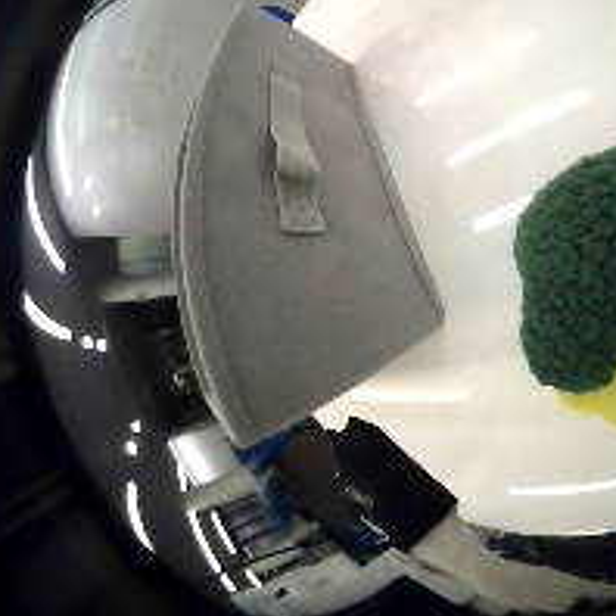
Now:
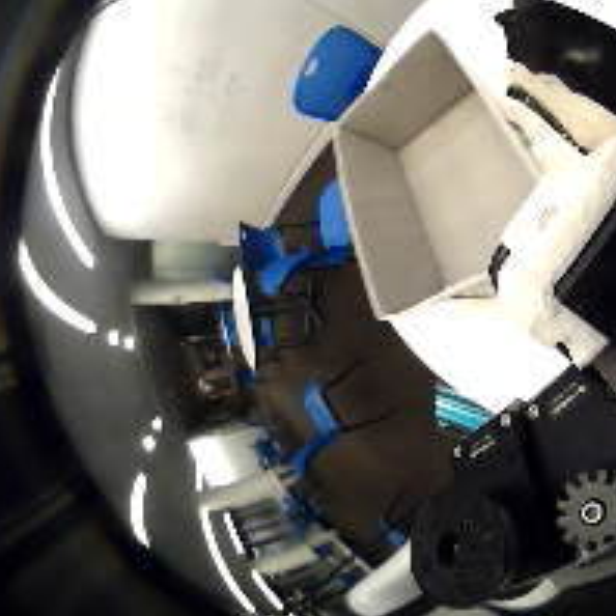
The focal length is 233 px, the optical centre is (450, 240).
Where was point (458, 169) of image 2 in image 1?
hidden
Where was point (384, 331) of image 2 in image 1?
hidden
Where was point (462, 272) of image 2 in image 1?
hidden
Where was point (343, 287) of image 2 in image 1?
hidden
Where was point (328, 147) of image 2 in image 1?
hidden
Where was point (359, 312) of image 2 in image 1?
hidden
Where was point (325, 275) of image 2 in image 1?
hidden
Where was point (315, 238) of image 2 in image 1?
hidden
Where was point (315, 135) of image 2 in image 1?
hidden
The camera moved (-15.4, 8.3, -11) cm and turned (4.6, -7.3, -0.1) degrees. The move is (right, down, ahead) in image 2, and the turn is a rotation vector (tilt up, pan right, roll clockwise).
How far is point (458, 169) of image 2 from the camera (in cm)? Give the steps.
In image 1: hidden, so can't triangulate
Depth ~ 38.9 cm
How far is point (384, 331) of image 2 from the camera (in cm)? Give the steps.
In image 1: hidden, so can't triangulate
Depth ~ 163.6 cm
